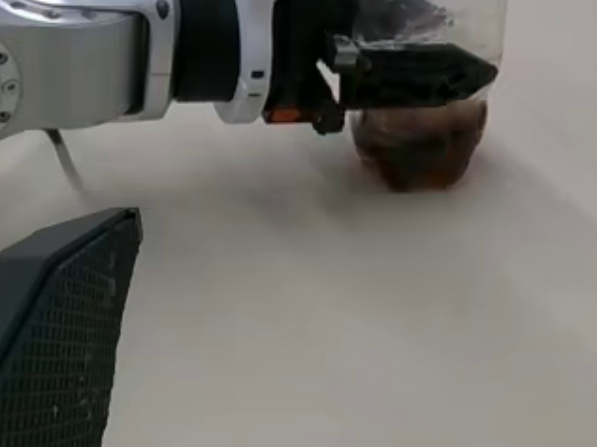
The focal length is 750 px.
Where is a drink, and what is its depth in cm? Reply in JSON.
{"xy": [420, 149], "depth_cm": 35.9}
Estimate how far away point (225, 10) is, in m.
0.29
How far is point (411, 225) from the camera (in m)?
0.36
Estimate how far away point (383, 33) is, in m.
0.31
